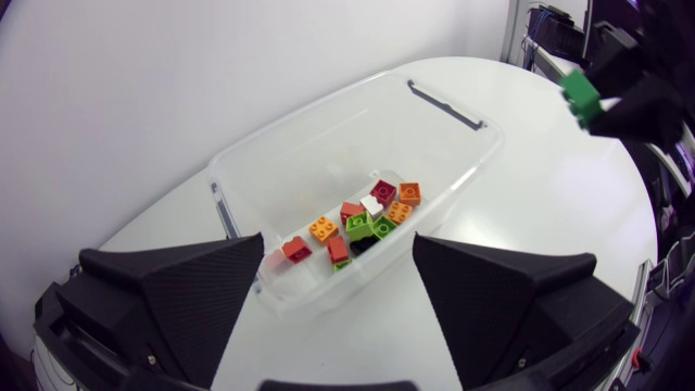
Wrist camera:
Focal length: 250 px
| depth of the spot at <169, 64> | 34 cm |
| the spot at <388, 342>-the spot at <381, 22> closer to camera | the spot at <388, 342> |
| farthest of the spot at <451, 134> and the spot at <254, 59> | the spot at <254, 59> |
| estimated depth of the spot at <471, 222> | 35 cm |
| the spot at <125, 156> depth from viewpoint | 37 cm |
